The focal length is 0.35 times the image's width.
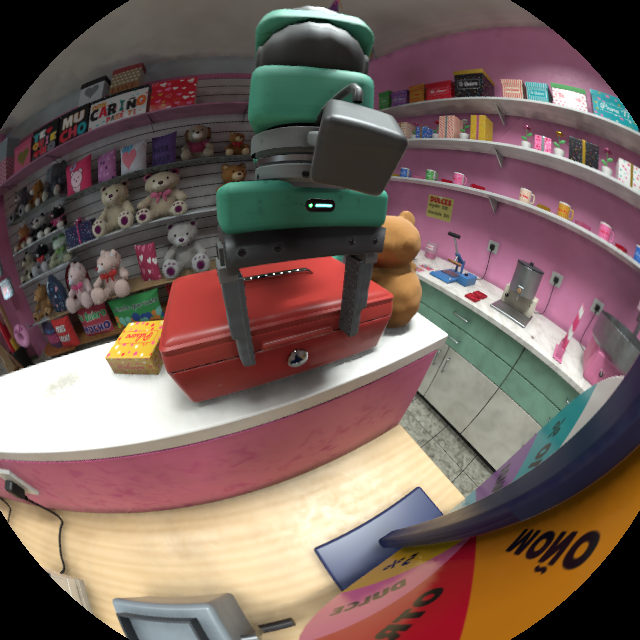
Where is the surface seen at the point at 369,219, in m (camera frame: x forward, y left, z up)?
(0.137, -0.033, 0.067)

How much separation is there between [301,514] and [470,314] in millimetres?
1177

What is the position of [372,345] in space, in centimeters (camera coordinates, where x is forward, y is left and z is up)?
(28.0, -6.7, -3.3)

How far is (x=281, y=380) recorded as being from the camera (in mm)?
235

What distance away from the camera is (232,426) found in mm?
191

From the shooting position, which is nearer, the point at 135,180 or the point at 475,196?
the point at 475,196

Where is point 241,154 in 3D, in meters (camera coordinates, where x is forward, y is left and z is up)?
(1.766, 0.805, 1.697)

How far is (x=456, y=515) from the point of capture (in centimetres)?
11.3

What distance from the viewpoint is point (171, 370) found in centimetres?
15.8

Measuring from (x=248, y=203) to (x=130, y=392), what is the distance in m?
0.25

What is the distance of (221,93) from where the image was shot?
1.37m

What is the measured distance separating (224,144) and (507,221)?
107.71 inches

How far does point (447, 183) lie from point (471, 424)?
1607mm

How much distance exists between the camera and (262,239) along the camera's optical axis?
0.11 metres

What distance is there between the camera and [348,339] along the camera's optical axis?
245 millimetres

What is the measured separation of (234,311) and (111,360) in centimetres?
21.8

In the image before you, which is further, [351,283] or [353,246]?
[351,283]

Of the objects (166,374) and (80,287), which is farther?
(80,287)

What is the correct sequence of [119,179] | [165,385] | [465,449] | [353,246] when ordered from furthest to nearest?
[119,179] → [465,449] → [165,385] → [353,246]

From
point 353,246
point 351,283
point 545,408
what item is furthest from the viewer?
point 545,408

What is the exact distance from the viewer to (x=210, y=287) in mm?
233

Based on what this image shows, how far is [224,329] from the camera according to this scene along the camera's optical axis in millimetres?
173

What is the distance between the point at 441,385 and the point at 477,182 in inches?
58.71
